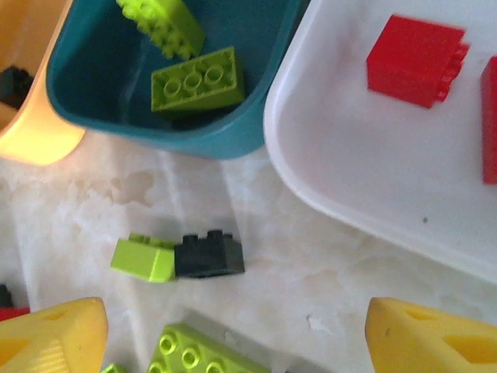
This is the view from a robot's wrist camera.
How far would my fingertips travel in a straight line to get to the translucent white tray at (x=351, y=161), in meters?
about 0.142 m
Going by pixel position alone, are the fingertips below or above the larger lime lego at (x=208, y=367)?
above
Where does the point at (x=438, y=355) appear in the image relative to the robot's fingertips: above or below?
below
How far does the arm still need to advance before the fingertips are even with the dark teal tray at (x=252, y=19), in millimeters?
about 224 mm
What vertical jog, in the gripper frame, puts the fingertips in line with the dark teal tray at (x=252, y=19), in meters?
up by 0.069 m
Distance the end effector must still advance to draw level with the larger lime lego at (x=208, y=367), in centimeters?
about 5.5 cm
